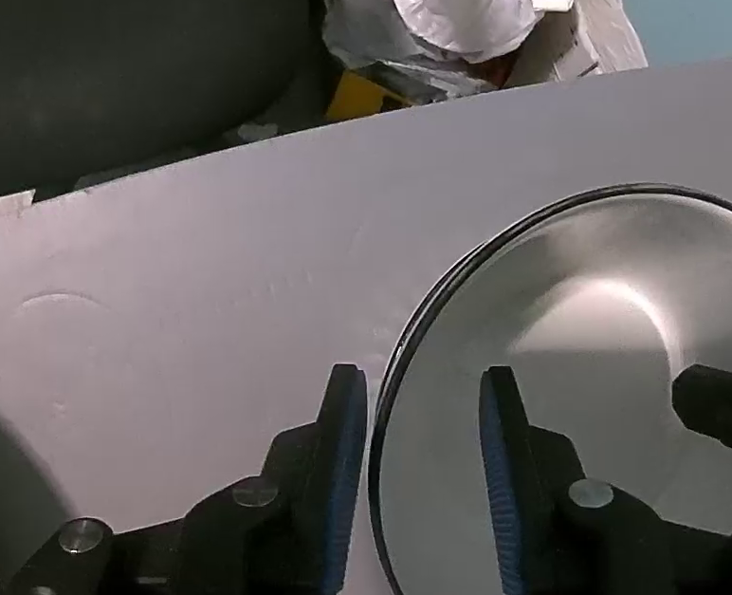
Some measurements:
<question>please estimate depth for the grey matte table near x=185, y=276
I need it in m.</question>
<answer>0.177 metres.</answer>
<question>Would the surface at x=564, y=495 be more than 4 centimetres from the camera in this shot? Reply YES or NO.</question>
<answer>YES.</answer>
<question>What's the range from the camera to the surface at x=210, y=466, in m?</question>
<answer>0.179 metres.</answer>
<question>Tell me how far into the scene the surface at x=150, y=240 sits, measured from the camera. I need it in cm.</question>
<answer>17.5 centimetres.</answer>
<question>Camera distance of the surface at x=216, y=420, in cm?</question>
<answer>17.9 centimetres.</answer>
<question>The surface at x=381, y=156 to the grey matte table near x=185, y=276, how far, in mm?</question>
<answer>74 millimetres.</answer>
